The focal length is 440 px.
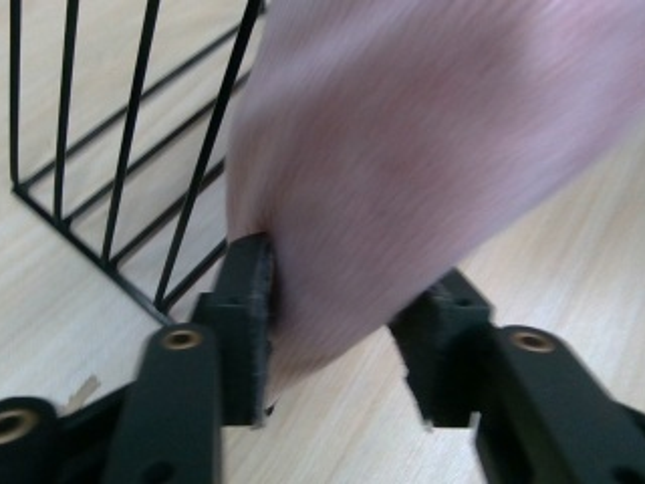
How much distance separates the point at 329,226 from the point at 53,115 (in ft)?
0.712

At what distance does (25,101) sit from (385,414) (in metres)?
0.249

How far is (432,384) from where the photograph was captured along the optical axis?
0.263 feet

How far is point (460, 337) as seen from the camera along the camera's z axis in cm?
7.7

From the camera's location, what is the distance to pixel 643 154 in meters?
0.287

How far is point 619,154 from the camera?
0.284 metres

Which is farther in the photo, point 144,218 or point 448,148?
point 144,218

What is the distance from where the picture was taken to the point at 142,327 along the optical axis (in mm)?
188

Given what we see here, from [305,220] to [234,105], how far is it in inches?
7.21

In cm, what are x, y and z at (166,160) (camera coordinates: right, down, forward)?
(-8.4, -4.4, 22.8)

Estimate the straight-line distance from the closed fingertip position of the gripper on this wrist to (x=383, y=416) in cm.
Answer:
10.7

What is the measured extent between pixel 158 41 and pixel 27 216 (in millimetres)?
135

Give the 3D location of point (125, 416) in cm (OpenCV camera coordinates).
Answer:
(-2.4, 2.2, 5.2)

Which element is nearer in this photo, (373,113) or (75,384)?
(373,113)

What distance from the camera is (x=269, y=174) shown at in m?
0.092

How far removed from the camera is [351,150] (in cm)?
8.0

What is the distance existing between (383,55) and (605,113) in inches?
1.37

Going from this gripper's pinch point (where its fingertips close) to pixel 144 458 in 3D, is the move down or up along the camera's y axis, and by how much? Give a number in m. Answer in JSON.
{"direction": "down", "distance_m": 0.016}

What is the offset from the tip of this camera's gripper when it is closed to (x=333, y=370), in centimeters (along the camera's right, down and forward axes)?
(0.4, 5.0, 8.3)

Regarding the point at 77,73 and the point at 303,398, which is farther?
the point at 77,73

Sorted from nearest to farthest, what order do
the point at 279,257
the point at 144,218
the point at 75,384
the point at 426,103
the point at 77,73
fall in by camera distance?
the point at 426,103
the point at 279,257
the point at 75,384
the point at 144,218
the point at 77,73

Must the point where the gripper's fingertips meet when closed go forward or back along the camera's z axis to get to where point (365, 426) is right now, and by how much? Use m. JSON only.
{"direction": "forward", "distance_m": 0.075}

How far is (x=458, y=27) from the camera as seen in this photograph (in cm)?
6.6

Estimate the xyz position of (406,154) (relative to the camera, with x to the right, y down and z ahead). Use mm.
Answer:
(14, -15, 75)

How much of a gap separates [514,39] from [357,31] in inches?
1.02

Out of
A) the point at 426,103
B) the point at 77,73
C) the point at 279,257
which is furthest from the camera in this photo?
the point at 77,73

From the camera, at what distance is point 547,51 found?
0.208 feet
